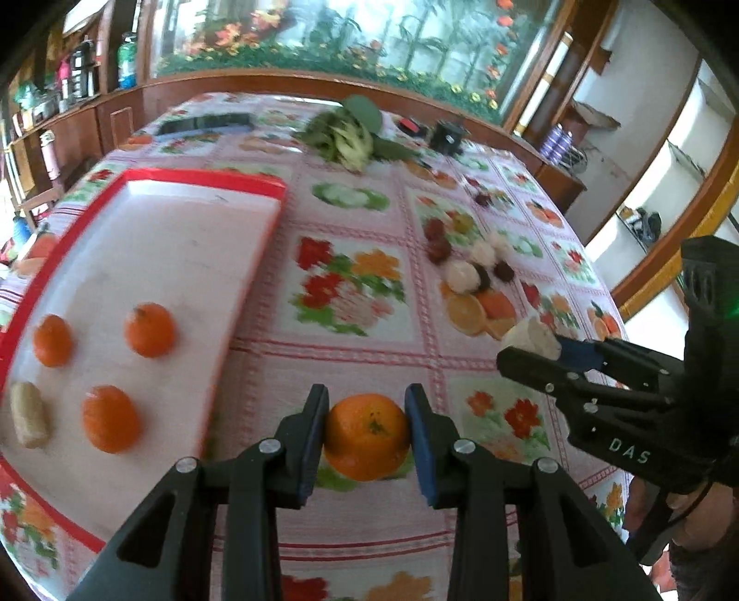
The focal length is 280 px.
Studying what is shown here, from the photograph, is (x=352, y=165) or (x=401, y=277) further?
(x=352, y=165)

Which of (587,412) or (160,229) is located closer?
(587,412)

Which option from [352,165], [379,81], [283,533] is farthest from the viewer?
[379,81]

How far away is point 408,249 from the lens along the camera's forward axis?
0.259 meters

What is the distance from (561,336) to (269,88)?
50.37 inches

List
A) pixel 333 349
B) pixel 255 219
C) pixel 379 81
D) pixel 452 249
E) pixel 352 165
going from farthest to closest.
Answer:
pixel 379 81 → pixel 352 165 → pixel 452 249 → pixel 255 219 → pixel 333 349

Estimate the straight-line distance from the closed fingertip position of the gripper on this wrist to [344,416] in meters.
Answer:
0.032

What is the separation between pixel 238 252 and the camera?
0.203m

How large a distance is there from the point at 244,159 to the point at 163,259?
184mm

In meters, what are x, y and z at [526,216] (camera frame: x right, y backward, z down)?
(0.271, -0.401, -0.171)

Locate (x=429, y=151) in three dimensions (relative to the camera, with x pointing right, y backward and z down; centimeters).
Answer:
(11.7, -44.8, -30.5)

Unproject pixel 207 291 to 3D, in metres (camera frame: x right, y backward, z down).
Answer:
(-0.111, -0.177, -0.019)

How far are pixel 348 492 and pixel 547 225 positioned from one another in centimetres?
49.7

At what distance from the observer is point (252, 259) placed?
0.203 metres

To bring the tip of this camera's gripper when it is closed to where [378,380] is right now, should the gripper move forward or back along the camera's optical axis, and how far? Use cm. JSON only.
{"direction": "forward", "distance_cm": 4.8}

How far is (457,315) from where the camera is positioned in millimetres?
230

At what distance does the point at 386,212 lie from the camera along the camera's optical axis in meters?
0.283

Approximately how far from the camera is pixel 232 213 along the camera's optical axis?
0.226 m

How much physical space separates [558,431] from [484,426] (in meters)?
0.087

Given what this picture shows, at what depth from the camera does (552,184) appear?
45.91 inches

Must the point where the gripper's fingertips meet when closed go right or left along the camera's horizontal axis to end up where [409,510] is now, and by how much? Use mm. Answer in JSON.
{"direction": "right", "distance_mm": 26}

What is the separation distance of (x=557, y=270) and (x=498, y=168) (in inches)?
11.59

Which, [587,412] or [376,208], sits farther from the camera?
[376,208]

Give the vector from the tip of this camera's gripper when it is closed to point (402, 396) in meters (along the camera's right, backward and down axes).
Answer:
(0.024, -0.047, 0.015)

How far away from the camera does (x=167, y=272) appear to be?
0.175 m

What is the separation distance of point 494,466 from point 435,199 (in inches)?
13.09

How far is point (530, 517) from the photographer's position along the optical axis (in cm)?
5.3
